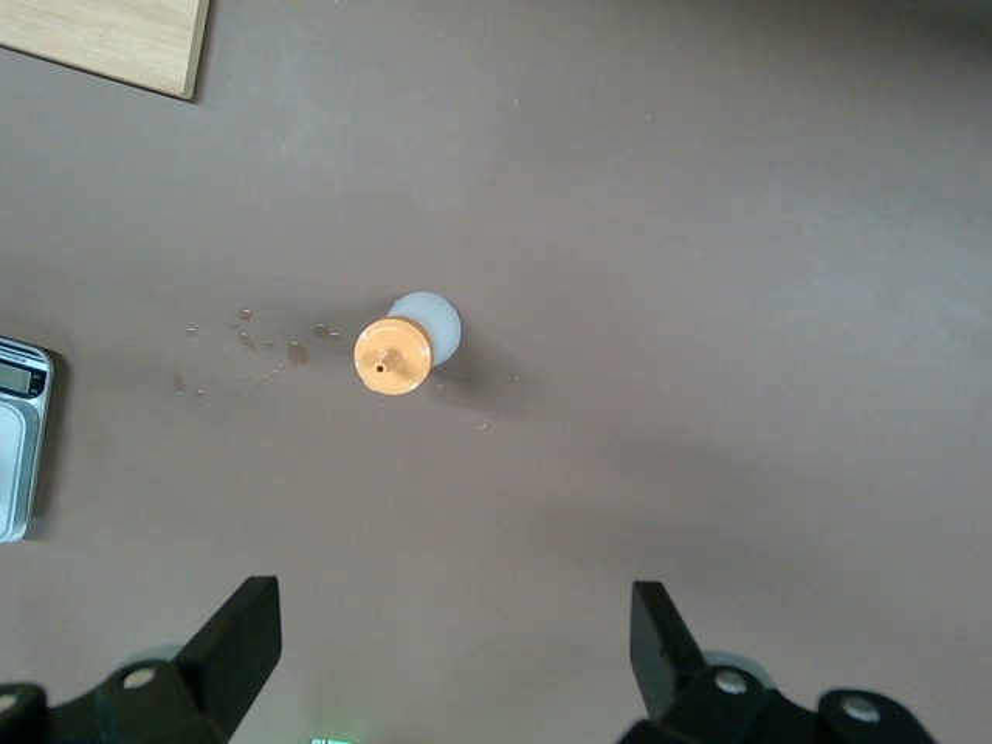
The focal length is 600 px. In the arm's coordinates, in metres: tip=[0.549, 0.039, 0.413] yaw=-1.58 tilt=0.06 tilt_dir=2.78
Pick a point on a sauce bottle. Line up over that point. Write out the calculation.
Sauce bottle: pixel (408, 349)
Going straight down, the gripper lands at: (492, 363)
Error right in the picture: about -0.053 m
Error up in the picture: about 0.036 m
Picture right, in the arm's axes = (cos(yaw), sin(yaw)) = (cos(-1.58), sin(-1.58)) = (-0.009, -1.000)
Picture up, in the arm's axes = (-sin(yaw), cos(yaw)) = (1.000, -0.009)
Move = error right * picture right + error up * picture up = -0.053 * (-0.009, -1.000) + 0.036 * (1.000, -0.009) = (0.036, 0.053) m
Goal = tip + move = (0.549, 0.039) + (0.036, 0.053) = (0.585, 0.092) m
Length of the move = sqrt(0.036^2 + 0.053^2) = 0.064 m
Lined up to begin with (within 0.02 m)? 0.064 >= 0.02, so no
